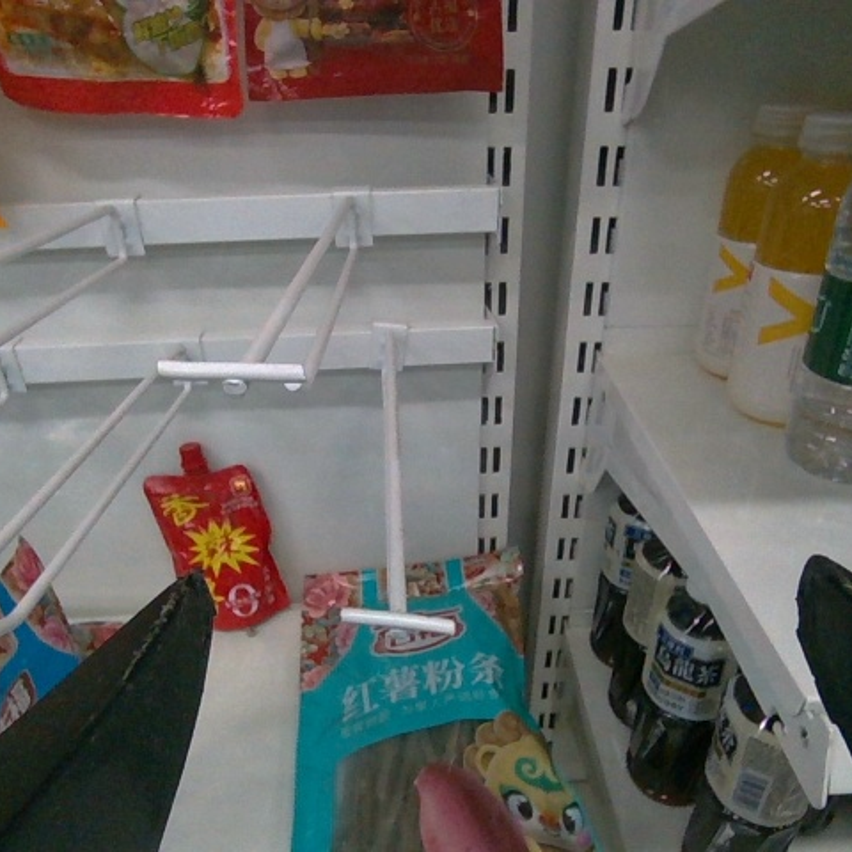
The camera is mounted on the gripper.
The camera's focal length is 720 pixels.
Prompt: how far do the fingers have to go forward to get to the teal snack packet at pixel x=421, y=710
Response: 26.4 cm

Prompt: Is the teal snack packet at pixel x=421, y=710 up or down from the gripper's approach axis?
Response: Down

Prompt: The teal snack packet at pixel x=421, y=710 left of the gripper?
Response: Yes

